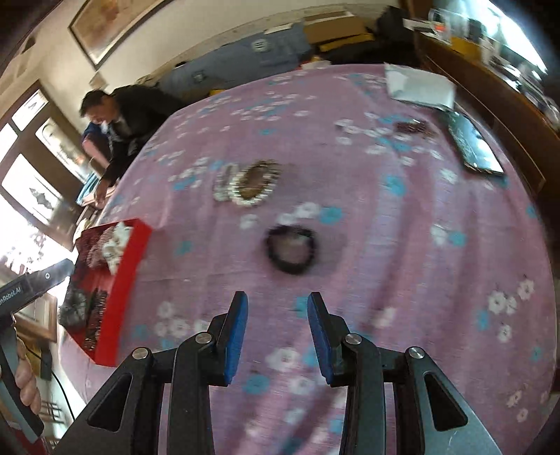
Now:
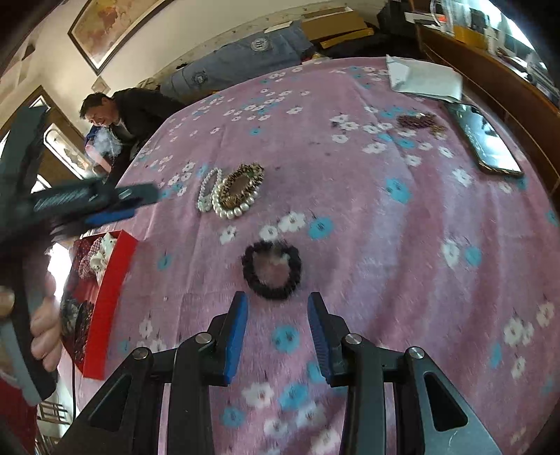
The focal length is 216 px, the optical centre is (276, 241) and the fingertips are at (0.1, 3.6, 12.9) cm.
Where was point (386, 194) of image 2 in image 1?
[385, 189]
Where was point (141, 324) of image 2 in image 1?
[159, 306]
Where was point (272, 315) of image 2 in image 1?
[292, 287]
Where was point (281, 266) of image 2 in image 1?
[298, 246]
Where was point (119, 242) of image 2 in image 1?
[135, 229]
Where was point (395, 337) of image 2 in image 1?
[397, 302]
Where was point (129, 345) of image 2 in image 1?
[146, 329]
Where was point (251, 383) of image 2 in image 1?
[274, 349]
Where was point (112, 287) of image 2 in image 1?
[127, 273]
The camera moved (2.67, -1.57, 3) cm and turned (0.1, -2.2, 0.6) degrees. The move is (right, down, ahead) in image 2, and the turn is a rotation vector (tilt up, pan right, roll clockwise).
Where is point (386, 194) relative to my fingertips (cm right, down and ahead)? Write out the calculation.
In image 1: (385, 189)
Lens distortion: too large to triangulate
Depth ≈ 18.0 cm
Right of the camera ≈ 10.3 cm
Down from the camera ≈ -4.4 cm
From the fingertips = (right, down, depth) - fingertips = (10.3, -4.4, 18.0) - (0.1, 3.6, 12.9) = (10.2, -8.0, 5.1) cm
Between the fingers? no
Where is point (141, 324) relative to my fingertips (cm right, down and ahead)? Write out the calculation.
In image 1: (159, 306)
Lens distortion: too large to triangulate
Depth ≈ 20.9 cm
Right of the camera ≈ -16.4 cm
Down from the camera ≈ 10.0 cm
From the fingertips = (right, down, depth) - fingertips = (-16.4, 10.0, 20.9) - (0.1, 3.6, 12.9) = (-16.5, 6.4, 8.0) cm
Between the fingers? no
